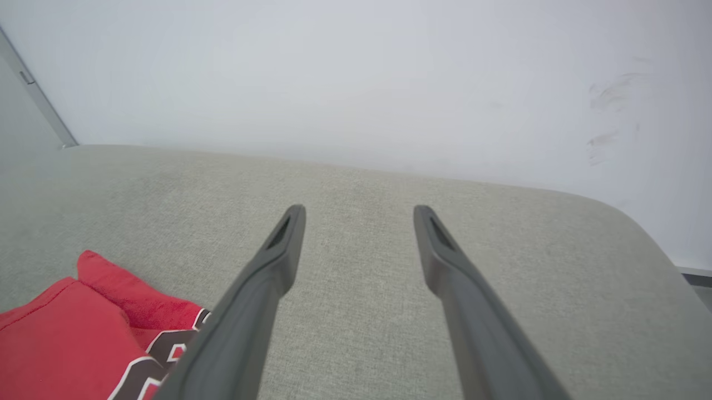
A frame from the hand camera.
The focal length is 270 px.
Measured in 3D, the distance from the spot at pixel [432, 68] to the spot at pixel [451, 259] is 49.5 cm.
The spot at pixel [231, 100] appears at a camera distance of 61.6 cm.
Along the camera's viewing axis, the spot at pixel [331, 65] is 52.2 cm out.
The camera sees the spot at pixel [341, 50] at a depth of 50.3 cm.
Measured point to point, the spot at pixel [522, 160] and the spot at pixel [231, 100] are 64.5 cm apart.
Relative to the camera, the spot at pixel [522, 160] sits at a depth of 55.0 cm.
